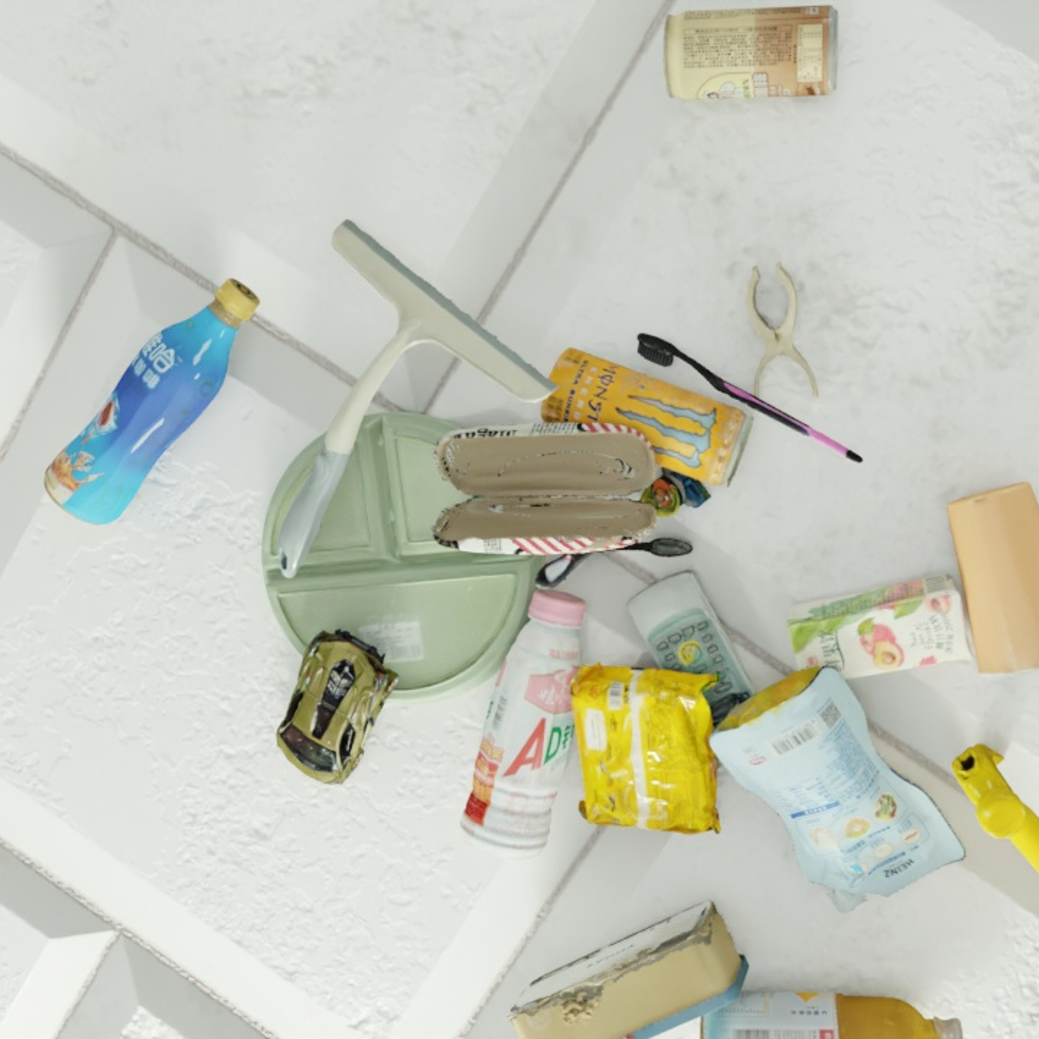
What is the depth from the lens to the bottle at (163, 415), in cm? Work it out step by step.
Edge pixels: (245, 287), (66, 512)
Physical size parallel to the image plane ≈ 22.0 cm
Size in the image = √((245 − 66)² + (512 − 287)²) = 288 px
Focal length ≈ 1320 px
Distance from the camera = focal length × physical size / size in the image = 1320 × 22.0 / 288 = 100.8 cm
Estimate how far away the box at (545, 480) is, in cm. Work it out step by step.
Edge pixels: (438, 469), (660, 469)
Physical size parallel to the image plane ≈ 15.6 cm
Size in the image = 660 − 438 = 222 px
Distance from the camera = focal length × physical size / size in the image = 1320 × 15.6 / 222 = 92.8 cm
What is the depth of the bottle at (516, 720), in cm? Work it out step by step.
Edge pixels: (564, 591), (503, 848)
Physical size parallel to the image plane ≈ 19.7 cm
Size in the image = √((564 − 503)² + (848 − 591)²) = 264 px
Distance from the camera = focal length × physical size / size in the image = 1320 × 19.7 / 264 = 98.5 cm
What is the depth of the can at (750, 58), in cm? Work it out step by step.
Edge pixels: (665, 55), (835, 50)
Physical size parallel to the image plane ≈ 11.7 cm
Size in the image = √((835 − 665)² + (55 − 50)²) = 170 px
Distance from the camera = focal length × physical size / size in the image = 1320 × 11.7 / 170 = 90.8 cm
